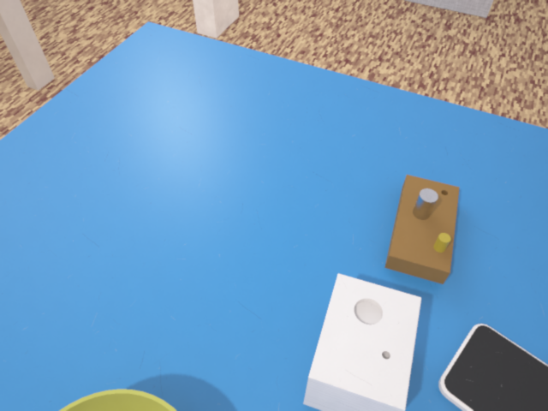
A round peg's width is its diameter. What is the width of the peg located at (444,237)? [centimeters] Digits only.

1.0

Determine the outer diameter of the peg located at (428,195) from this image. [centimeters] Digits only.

1.5

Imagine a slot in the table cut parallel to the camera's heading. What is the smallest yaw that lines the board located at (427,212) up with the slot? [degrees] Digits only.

19

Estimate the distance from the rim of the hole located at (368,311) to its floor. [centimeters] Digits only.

0.5

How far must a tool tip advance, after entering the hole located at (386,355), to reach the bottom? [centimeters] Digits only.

0.6

